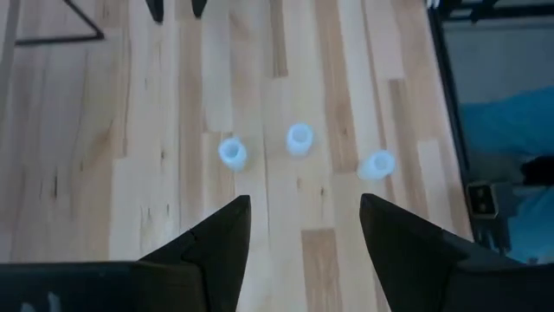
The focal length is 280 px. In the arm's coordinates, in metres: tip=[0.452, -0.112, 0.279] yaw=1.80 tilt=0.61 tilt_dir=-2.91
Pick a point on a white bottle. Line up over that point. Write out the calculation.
White bottle: at (234, 155)
Going straight down, the gripper lands at: (288, 225)
Offset right in the picture ≈ -0.069 m
Offset up in the picture ≈ 0.085 m
Picture right, in the arm's axes = (cos(yaw), sin(yaw)) = (cos(1.80), sin(1.80)) = (-0.227, 0.974)
Picture up, in the arm's axes = (-sin(yaw), cos(yaw)) = (-0.974, -0.227)
Move = offset right × picture right + offset up × picture up = -0.069 × (-0.227, 0.974) + 0.085 × (-0.974, -0.227) = (-0.067, -0.087) m
Target = tip + move = (0.452, -0.112) + (-0.067, -0.087) = (0.385, -0.199) m
Length of the move = √((-0.067)² + (-0.087)²) = 0.110 m
Already lined up (within 0.02 m)? 0.110 ≥ 0.02, so no
